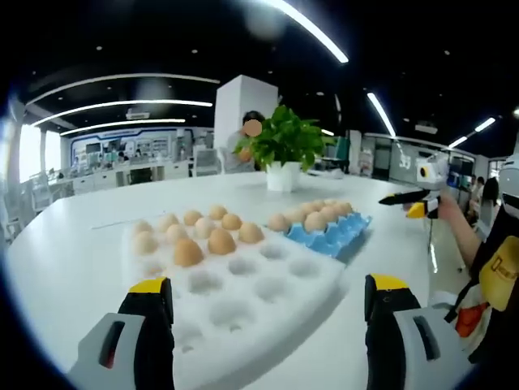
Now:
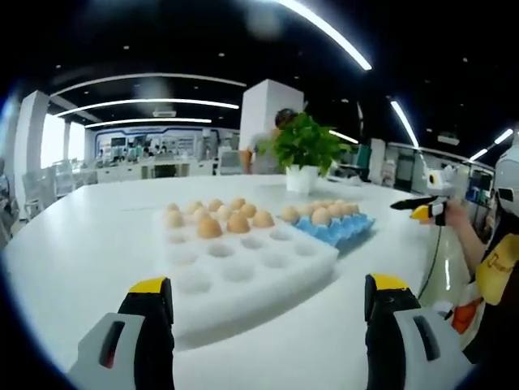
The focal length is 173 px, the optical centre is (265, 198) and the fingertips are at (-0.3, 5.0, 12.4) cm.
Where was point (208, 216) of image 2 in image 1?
[184, 235]
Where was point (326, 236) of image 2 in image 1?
[325, 245]
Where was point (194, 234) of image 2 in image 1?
[170, 260]
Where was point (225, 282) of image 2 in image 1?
[215, 330]
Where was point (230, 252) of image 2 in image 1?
[216, 283]
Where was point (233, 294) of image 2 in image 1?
[228, 348]
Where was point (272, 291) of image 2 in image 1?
[275, 334]
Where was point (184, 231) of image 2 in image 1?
[158, 258]
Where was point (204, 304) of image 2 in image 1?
[195, 365]
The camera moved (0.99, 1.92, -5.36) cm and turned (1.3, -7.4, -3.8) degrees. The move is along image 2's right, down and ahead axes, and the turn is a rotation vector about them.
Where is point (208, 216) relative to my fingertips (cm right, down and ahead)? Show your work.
Match in image 1: (184, 235)
Lens distortion: small
With the camera's turn undone = (184, 235) rotated by (-1.3, 7.4, 3.8) degrees = (207, 233)
Disparity in y = 233 - 216 = 17 px
Pixels from centre = 233 - 198 = 35 px
Depth = (focal length * move down - pixels from centre * move ahead) / disparity = (173 * 1.92 - 35 * (-5.36)) / 17 = (332.16 - (-187.6)) / 17 = 519.76 / 17 = 30.6 cm
Right of the camera ≈ -10.5 cm
Down from the camera ≈ 3.5 cm
From the fingertips = (right, down, depth) - fingertips = (-10.5, 3.5, 30.6) - (-0.3, 5.0, 12.4) = (-10.2, -1.5, 18.2) cm
Between the fingers? no
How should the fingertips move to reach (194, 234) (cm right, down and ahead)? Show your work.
Match in image 1: (170, 260)
Lens distortion: too large to triangulate
Depth ≈ 24.6 cm
Right of the camera ≈ -10.9 cm
Down from the camera ≈ 5.6 cm
From the fingertips = (right, down, depth) - fingertips = (-10.9, 5.6, 24.6) - (-0.3, 5.0, 12.4) = (-10.6, 0.6, 12.2) cm
Between the fingers? no
